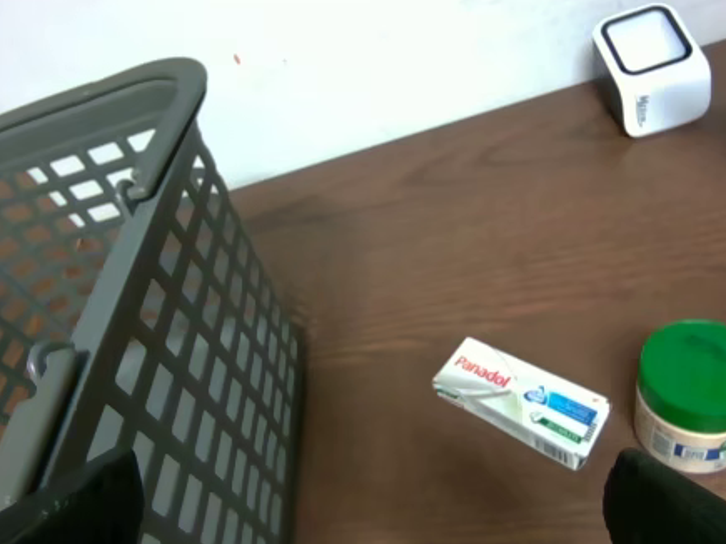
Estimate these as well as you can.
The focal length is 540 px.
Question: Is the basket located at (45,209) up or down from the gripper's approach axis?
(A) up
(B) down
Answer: (B) down

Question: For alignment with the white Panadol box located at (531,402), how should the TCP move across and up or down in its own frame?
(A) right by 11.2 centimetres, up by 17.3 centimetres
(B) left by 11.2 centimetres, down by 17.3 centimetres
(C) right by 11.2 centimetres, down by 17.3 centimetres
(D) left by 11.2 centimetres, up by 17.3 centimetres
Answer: (C) right by 11.2 centimetres, down by 17.3 centimetres

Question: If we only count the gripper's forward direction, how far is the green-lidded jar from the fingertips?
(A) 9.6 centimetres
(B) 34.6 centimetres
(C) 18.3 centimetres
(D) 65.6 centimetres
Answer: (C) 18.3 centimetres

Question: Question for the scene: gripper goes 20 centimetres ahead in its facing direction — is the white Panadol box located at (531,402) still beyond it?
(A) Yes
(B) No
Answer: (A) Yes

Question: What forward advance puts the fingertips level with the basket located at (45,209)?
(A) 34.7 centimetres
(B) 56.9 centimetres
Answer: (A) 34.7 centimetres

